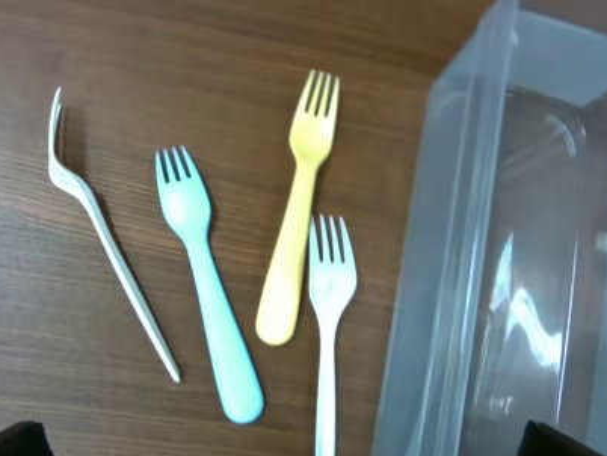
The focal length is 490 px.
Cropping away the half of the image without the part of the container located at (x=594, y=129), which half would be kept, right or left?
Right
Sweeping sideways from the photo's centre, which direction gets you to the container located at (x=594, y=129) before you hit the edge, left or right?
Right
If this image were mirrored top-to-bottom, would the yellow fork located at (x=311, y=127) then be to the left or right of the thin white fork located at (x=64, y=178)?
Right
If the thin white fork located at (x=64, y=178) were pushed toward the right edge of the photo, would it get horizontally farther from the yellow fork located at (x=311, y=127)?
No
